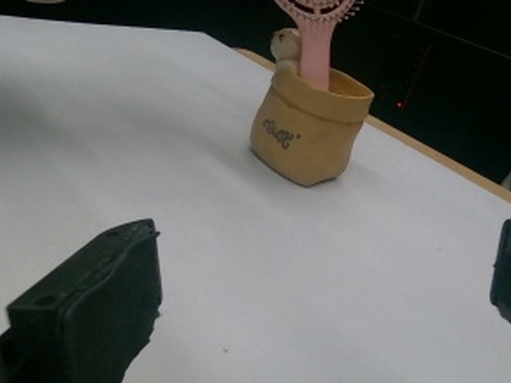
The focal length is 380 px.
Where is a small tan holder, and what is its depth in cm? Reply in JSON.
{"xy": [309, 120], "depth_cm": 27.2}
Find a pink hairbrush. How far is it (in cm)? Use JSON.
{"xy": [315, 20], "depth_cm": 25.8}
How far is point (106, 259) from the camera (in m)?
0.071
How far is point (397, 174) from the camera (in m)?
0.374
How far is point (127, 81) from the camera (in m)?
0.377
